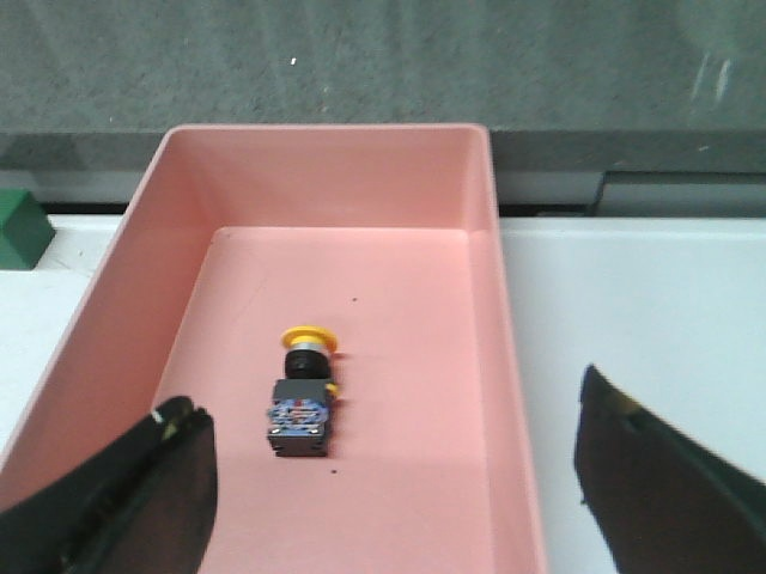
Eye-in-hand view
gap between jaw tips and the pink bin at (261, 230)? Reply in plain English. -> 16.1 inches away.
